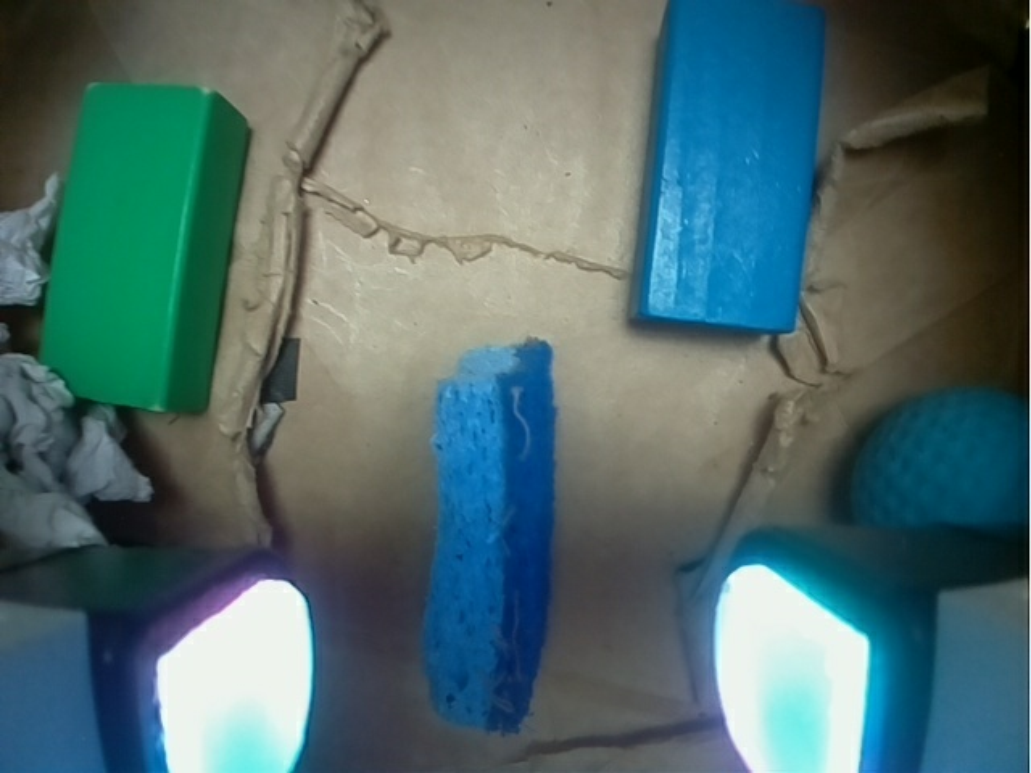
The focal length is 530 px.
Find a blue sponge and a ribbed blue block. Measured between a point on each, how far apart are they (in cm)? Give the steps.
Blue sponge: pixel (492, 530), depth ≈ 8.9 cm
Ribbed blue block: pixel (728, 160), depth ≈ 9.3 cm
Gap in the image plane ≈ 7.7 cm
Depth gap = 9.3 - 8.9 = 0.4 cm
Distance = sqrt(gap in the image plane^2 + depth gap^2) = sqrt(7.7^2 + 0.4^2) = 7.7 cm
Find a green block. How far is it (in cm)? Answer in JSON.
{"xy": [140, 245], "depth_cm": 9.4}
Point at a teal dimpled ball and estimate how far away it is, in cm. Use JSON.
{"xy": [943, 459], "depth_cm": 8.3}
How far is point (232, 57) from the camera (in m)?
0.107
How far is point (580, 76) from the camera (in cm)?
10.6
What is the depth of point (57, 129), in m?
0.110
